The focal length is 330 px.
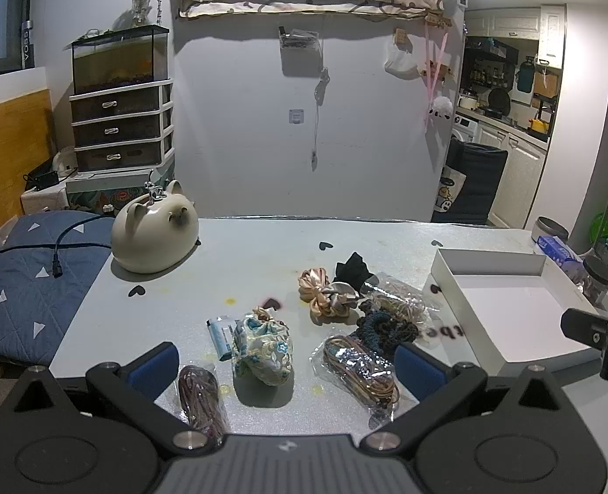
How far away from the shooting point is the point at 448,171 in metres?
1.461

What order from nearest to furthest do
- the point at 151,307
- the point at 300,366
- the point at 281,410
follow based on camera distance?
the point at 281,410 < the point at 300,366 < the point at 151,307

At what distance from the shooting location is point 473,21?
7.641ft

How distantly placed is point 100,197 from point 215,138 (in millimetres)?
506

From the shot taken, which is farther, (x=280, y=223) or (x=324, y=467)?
(x=280, y=223)

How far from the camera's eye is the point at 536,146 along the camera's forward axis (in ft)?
6.110

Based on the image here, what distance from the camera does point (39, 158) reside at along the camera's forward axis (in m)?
0.962

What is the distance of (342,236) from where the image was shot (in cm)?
69.2

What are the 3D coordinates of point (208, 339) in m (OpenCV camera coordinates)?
(-0.129, 0.125, 0.419)

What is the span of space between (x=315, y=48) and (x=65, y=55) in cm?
101.6

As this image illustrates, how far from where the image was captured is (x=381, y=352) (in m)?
0.393

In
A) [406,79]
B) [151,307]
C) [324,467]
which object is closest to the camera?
[324,467]

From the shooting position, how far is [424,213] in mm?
1504

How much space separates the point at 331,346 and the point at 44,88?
146.3 centimetres

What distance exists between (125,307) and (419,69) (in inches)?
51.25

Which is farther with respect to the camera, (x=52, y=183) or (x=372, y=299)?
(x=52, y=183)

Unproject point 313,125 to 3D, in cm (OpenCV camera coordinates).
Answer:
(4.0, -48.3, 123.8)

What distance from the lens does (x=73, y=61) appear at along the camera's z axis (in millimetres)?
773

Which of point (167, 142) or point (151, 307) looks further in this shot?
point (167, 142)

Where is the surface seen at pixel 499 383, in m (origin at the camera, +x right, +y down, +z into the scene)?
(0.061, 0.041, 0.081)

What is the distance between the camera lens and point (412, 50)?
108.4 centimetres

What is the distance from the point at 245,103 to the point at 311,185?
44.1 cm

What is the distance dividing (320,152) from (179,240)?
35.12 inches
